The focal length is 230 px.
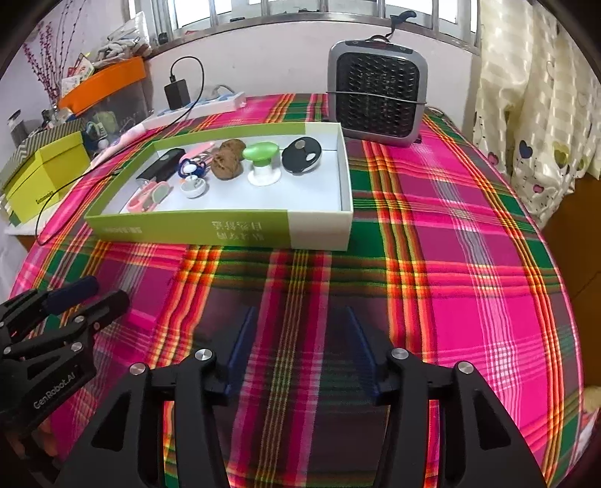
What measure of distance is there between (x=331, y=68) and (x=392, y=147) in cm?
12.0

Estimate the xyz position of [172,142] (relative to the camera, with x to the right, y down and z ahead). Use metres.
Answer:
(-0.158, -0.136, 0.235)

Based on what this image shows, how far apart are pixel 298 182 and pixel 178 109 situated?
15.76 inches

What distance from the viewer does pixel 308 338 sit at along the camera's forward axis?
0.388 feet

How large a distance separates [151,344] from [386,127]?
29.9 centimetres

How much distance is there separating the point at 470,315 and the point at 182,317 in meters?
0.183

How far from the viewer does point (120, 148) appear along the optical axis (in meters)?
0.338

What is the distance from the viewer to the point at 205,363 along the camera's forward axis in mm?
70

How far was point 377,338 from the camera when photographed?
87 millimetres

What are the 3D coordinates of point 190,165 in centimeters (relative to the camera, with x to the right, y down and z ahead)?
(-9.8, -7.7, 18.1)

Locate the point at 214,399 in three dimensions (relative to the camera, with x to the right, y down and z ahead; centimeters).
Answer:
(-2.9, 5.0, 6.3)

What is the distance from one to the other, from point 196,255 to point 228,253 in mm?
26

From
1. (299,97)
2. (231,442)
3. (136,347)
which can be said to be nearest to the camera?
(231,442)

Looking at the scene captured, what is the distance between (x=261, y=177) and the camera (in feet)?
0.674

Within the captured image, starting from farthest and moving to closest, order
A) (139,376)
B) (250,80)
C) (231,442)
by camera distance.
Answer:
(250,80), (231,442), (139,376)

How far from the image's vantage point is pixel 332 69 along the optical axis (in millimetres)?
199

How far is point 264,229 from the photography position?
0.139 meters

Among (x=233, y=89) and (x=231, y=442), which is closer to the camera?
(x=231, y=442)

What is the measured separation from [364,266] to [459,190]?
0.510 ft

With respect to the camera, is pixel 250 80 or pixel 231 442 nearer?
pixel 231 442

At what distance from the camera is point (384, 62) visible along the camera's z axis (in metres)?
0.170

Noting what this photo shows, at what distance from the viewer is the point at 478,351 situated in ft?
0.327

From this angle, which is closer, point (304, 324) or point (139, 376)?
point (139, 376)
